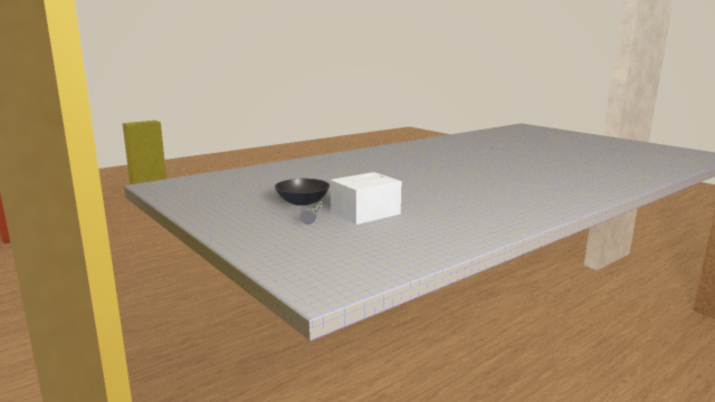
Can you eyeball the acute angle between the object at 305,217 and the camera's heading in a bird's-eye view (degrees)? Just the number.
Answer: 12
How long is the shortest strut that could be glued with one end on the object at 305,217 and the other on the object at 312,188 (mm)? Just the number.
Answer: 18
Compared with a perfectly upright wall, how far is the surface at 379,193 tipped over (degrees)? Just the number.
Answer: 0
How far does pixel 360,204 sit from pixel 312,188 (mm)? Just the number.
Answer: 194
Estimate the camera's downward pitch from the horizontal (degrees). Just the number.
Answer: 17
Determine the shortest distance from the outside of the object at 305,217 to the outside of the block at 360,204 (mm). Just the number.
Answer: 16
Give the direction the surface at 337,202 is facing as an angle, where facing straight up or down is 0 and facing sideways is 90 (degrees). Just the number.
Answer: 90
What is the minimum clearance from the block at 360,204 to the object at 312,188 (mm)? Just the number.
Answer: 32
